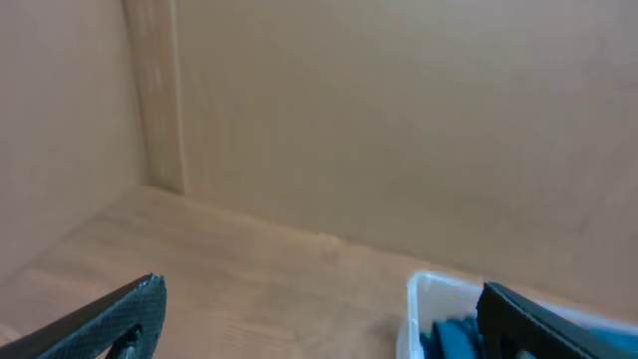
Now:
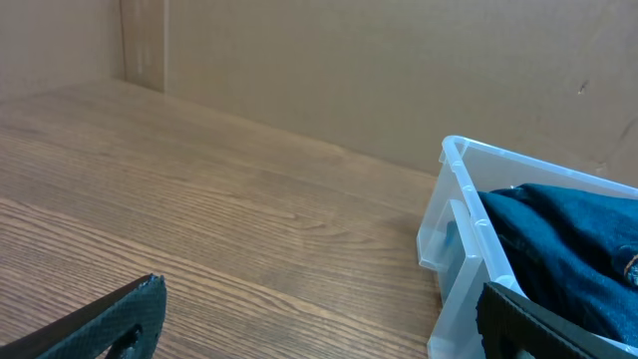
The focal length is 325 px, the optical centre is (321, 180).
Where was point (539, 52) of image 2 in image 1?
[500, 166]
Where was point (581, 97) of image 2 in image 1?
[541, 199]
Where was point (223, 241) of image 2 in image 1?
out of view
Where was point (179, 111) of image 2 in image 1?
[198, 216]
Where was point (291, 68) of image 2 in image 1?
[289, 177]
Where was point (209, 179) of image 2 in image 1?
[227, 303]
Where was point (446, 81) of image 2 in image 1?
[422, 187]
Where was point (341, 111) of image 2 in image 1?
[334, 209]
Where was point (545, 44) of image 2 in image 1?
[505, 160]
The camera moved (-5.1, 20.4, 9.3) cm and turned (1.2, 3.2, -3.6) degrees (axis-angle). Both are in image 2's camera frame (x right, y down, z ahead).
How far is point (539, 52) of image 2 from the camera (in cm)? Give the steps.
Same point in image 1: (500, 166)
Lens distortion: small
Without the rotation = (500, 166) rotated by (-1.2, -3.2, 3.6) degrees = (477, 183)
Disparity in y = 183 − 52 = 131 px
Pixels from centre = 183 − 180 = 3 px
Depth = (focal length × move down − pixels from centre × move ahead) ÷ disparity = (325 × 20.4 − 3 × 9.3) ÷ 131 = (6630 − 27.9) ÷ 131 = 6602.1 ÷ 131 = 50.4 cm
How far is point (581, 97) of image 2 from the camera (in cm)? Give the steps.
Same point in image 1: (541, 199)
Lens distortion: small
Without the rotation = (541, 199) rotated by (-1.2, -3.2, 3.6) degrees = (514, 218)
Disparity in y = 218 − 97 = 121 px
Pixels from centre = 218 − 180 = 38 px
Depth = (focal length × move down − pixels from centre × move ahead) ÷ disparity = (325 × 20.4 − 38 × 9.3) ÷ 121 = (6630 − 353.4) ÷ 121 = 6276.6 ÷ 121 = 51.9 cm
